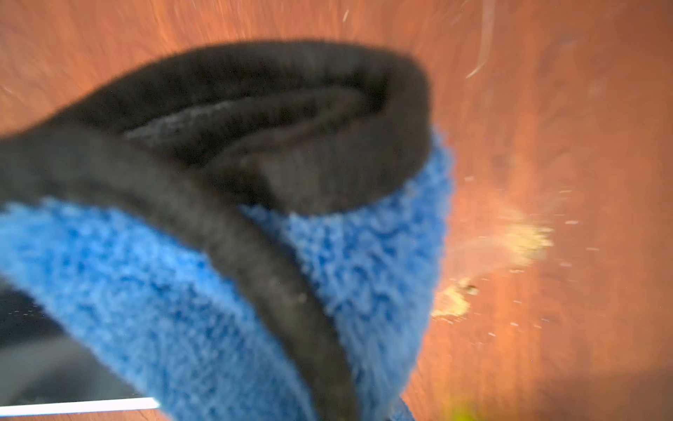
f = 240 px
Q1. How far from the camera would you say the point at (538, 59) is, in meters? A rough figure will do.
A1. Close to 0.14 m.

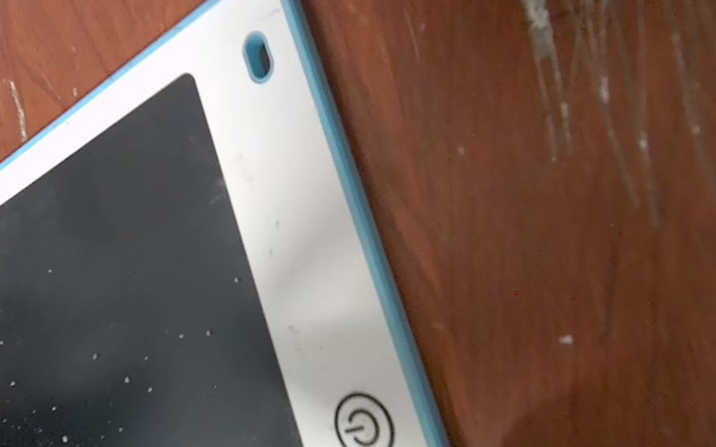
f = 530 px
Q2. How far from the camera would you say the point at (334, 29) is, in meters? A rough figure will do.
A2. Close to 0.10 m.

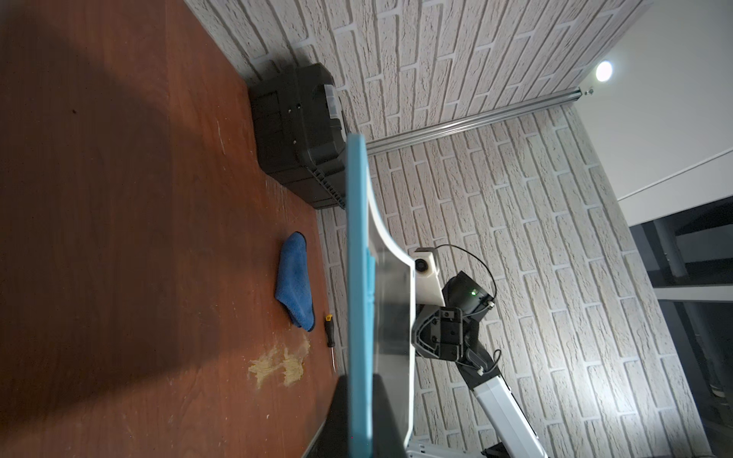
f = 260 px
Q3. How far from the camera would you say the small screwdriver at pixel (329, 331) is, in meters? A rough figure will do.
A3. Close to 0.71 m.

